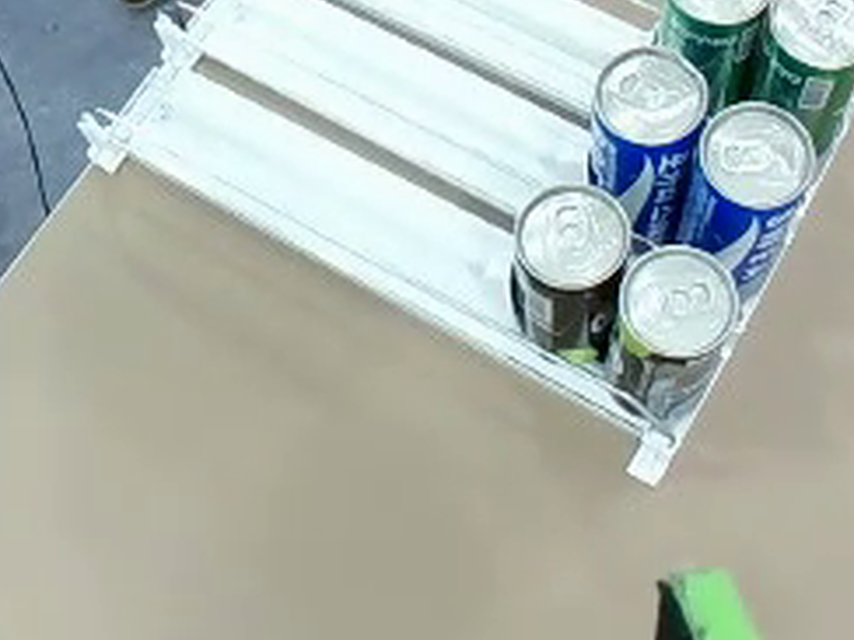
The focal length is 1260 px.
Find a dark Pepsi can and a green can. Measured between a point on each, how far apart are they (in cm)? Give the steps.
Dark Pepsi can: at (649, 113), depth: about 55.0 cm
Green can: at (820, 29), depth: about 55.2 cm
Offset in the image plane: about 9.5 cm
Depth offset = 55.2 - 55.0 = 0.2 cm
Distance = sqrt(offset in the image plane^2 + depth offset^2) = sqrt(9.5^2 + 0.2^2) = 9.5 cm
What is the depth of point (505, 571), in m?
0.618
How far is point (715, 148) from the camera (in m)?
0.537
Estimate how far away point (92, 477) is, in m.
0.673
